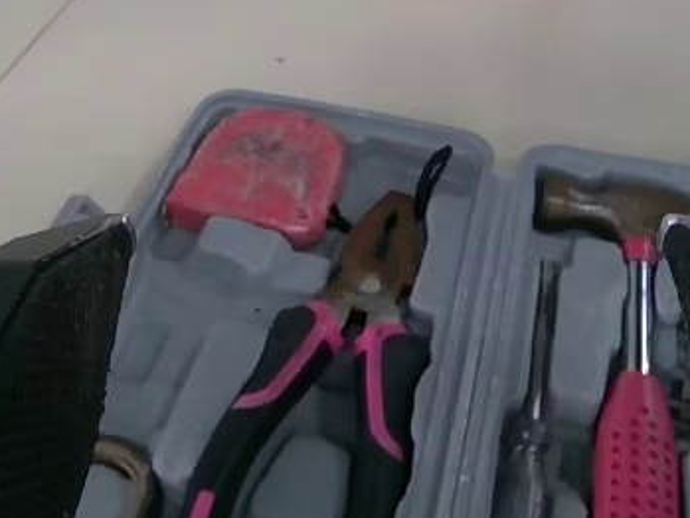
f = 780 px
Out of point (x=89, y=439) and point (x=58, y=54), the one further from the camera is point (x=58, y=54).
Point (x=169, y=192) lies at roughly 28.7 cm from the camera.
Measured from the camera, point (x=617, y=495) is 21.7 cm away.
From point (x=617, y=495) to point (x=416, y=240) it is 10.2 cm.
